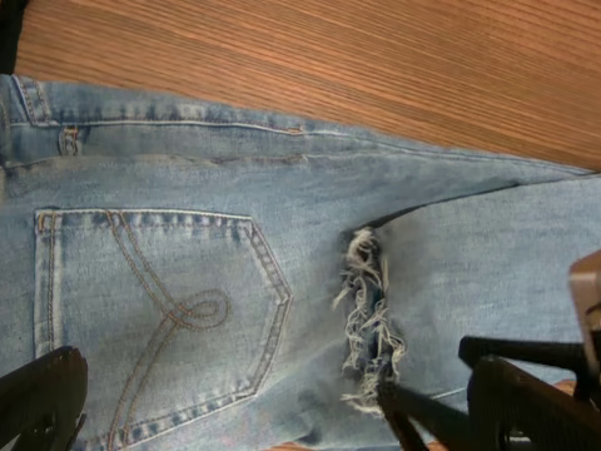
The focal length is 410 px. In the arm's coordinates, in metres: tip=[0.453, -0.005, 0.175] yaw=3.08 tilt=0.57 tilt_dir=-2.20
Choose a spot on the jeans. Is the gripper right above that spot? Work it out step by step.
Jeans: at (267, 257)
Where the gripper would land: (195, 287)
Gap right in the image ≈ 0.046 m
Gap up in the image ≈ 0.016 m
Image right, in the arm's axes = (cos(yaw), sin(yaw)) = (cos(3.08), sin(3.08)) = (-0.998, 0.062)
Image up, in the arm's axes = (-sin(yaw), cos(yaw)) = (-0.062, -0.998)
Move = gap right × image right + gap up × image up = 0.046 × (-0.998, 0.062) + 0.016 × (-0.062, -0.998) = (-0.047, -0.013) m
New position = tip + move = (0.453, -0.005) + (-0.047, -0.013) = (0.406, -0.018) m
Distance to move = √((-0.047)² + (-0.013)²) = 0.049 m
Lined up (within 0.02 m)? 0.049 ≥ 0.02, so no
